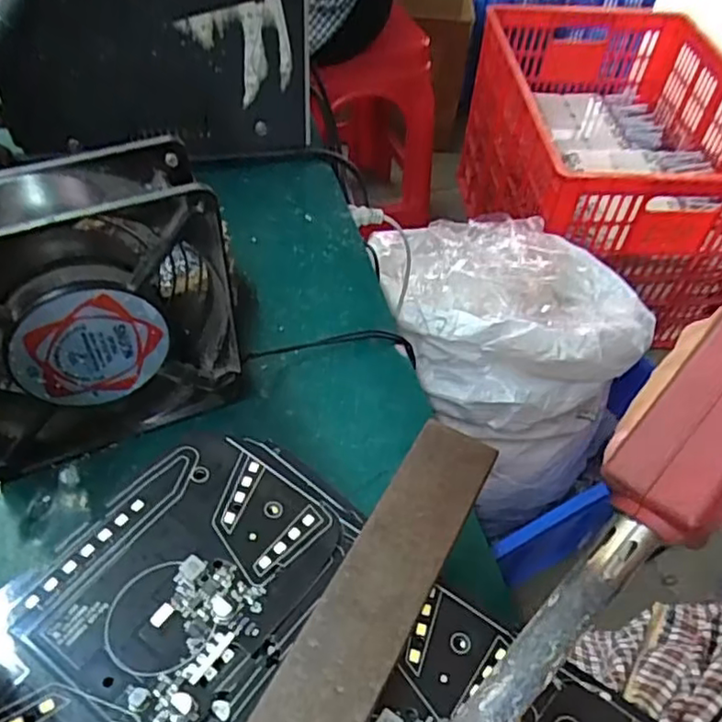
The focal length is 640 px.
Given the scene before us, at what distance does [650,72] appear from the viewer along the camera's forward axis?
1.796 metres

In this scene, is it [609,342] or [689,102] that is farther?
[689,102]

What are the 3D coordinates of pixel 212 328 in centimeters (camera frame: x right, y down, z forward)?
(-6.9, -1.5, 29.8)

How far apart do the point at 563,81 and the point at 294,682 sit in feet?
6.304

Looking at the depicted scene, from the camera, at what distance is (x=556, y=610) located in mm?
164

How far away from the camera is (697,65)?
1.664m

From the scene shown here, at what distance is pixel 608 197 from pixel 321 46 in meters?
0.559

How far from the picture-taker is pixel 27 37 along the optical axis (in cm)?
35.3

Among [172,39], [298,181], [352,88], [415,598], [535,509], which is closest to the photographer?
[415,598]

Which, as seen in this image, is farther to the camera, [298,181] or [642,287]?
[642,287]

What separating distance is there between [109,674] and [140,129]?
0.327 m

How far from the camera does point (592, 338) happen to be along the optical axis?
2.467 feet

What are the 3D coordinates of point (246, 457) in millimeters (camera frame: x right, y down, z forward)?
(-44, 38, 246)

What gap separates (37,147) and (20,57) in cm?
5.4

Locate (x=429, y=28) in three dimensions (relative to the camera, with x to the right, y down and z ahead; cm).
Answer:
(16.0, -78.5, 157.9)

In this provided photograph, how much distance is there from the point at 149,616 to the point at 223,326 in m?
0.131

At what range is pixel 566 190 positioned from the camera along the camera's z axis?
1.114 m

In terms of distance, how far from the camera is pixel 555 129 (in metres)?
1.676

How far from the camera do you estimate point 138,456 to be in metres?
0.295

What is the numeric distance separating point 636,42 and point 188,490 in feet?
6.699

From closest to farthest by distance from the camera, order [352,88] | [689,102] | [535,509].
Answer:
[535,509], [352,88], [689,102]

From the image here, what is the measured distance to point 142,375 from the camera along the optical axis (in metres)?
0.276

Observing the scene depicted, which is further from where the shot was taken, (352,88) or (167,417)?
(352,88)
